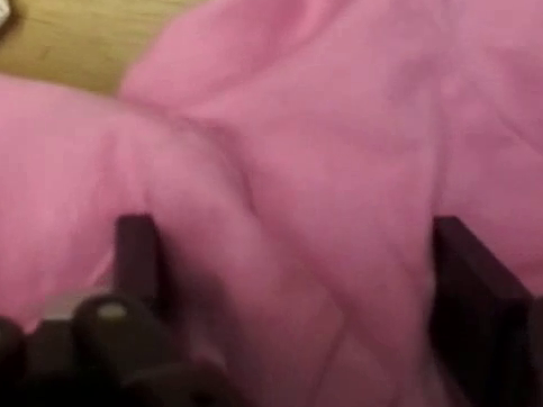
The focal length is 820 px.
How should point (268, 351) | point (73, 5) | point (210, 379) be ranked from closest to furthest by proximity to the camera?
point (210, 379) → point (268, 351) → point (73, 5)

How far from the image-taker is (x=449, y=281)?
0.16 m

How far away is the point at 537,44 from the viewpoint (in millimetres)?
171

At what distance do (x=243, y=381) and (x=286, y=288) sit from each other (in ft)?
0.06

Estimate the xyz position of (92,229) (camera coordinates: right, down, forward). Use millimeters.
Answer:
(-37, 6, 166)

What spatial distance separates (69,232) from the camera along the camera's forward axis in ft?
0.55

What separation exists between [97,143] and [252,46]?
0.128ft

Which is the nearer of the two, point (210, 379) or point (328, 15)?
point (210, 379)

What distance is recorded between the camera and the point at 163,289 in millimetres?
157

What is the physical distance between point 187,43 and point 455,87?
0.182 feet

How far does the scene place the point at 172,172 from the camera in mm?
162

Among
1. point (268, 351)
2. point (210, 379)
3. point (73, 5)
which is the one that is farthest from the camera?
point (73, 5)

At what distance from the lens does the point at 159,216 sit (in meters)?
0.16

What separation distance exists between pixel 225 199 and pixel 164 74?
34mm

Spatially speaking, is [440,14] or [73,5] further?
[73,5]

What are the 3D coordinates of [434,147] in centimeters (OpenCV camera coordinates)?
(3.1, -1.1, 16.9)

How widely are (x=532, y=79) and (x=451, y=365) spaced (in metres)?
0.06

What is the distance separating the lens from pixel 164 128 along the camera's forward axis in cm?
16.6

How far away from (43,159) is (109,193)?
0.02m

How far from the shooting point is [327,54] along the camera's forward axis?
170mm

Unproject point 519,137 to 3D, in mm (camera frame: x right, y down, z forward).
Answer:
(48, -13, 172)

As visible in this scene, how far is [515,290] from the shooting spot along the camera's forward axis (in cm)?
14.2

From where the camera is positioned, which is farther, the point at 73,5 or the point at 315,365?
the point at 73,5
